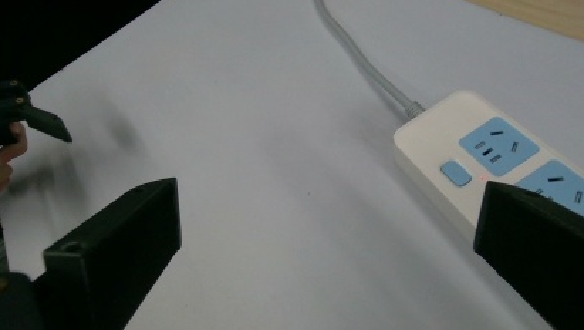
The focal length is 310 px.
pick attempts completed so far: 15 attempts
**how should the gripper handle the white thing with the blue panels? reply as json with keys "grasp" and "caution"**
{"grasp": "close the jaws across its narrow sides", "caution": "don't tug the cord or poke anything into the slots"}

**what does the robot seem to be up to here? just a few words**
probably reaching for the power strip

**the blue switch at pixel (455, 172) further than 50cm from cam**
nope

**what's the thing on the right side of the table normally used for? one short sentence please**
it's used to plug several electrical devices into one power source.

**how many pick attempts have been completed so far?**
15 attempts

